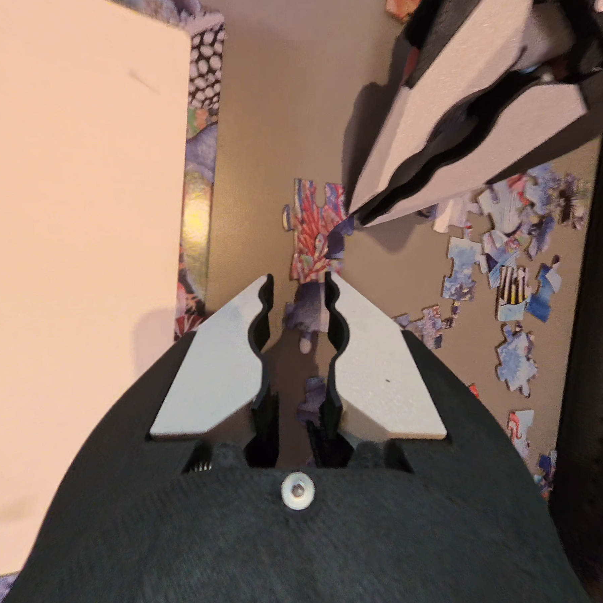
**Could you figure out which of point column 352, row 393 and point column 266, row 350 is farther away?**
point column 266, row 350

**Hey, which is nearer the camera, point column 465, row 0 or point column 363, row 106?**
point column 465, row 0

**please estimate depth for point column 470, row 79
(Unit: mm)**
around 113 mm

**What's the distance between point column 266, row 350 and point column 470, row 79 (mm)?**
around 161 mm

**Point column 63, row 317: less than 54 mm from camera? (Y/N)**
N

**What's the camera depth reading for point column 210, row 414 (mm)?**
around 66 mm

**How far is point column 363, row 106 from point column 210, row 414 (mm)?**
around 197 mm

